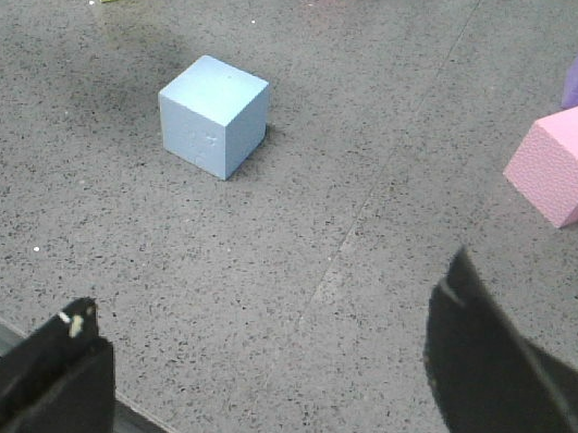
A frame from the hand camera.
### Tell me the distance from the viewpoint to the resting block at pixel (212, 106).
0.382 m

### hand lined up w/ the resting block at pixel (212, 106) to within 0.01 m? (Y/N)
N

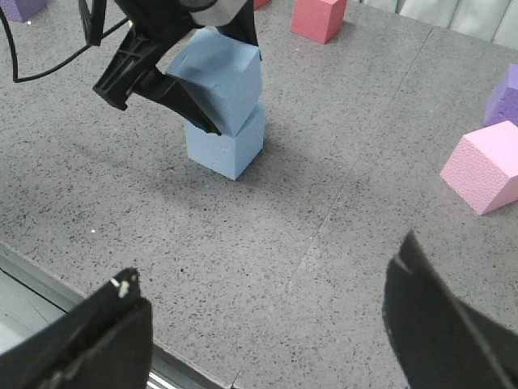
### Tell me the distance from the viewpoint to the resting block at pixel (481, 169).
0.388 m

